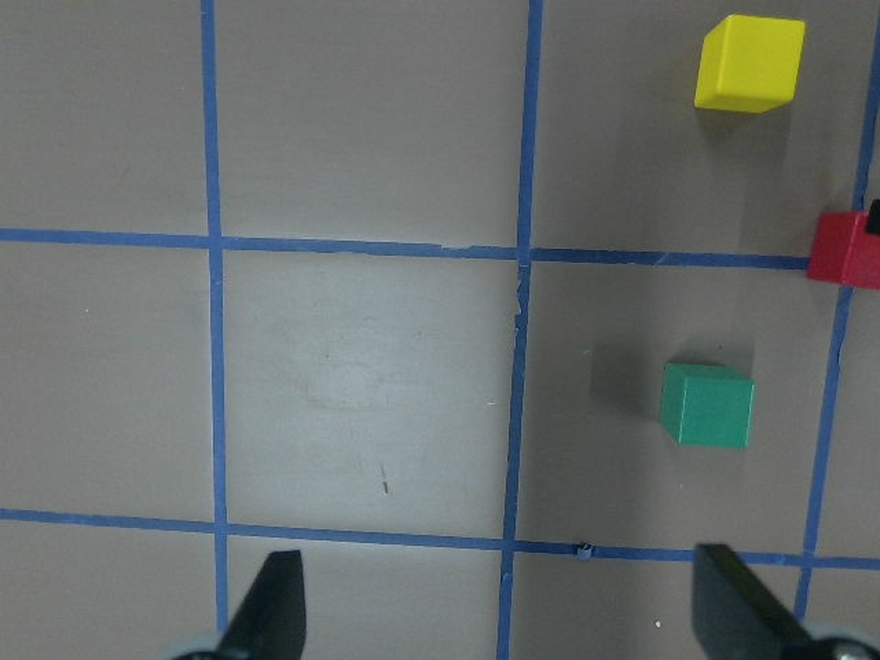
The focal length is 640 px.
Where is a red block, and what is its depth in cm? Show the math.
Location: (844, 257)
Edges: (843, 213), (843, 283)
Span in the image = 283 - 213 = 70 px
Physical span: about 4.8 cm
Depth = focal length * physical span / span in the image = 640 * 4.8 / 70 = 43.9 cm
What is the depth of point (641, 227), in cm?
47.4
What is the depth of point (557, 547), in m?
0.53
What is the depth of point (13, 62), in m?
0.47
